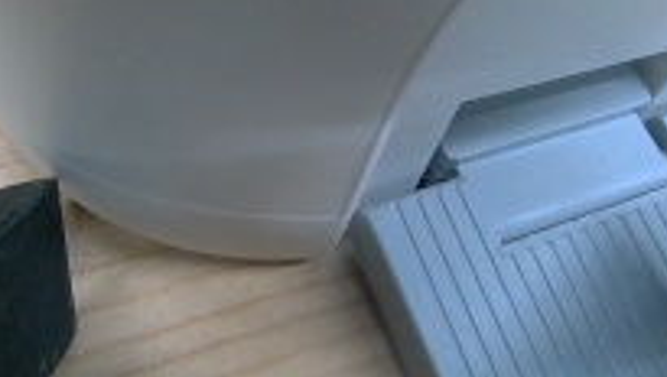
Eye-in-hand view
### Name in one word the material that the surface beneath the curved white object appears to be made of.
wood

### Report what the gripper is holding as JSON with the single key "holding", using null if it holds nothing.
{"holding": null}

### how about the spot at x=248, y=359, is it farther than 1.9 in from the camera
yes

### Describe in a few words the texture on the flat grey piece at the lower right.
straight parallel grooves

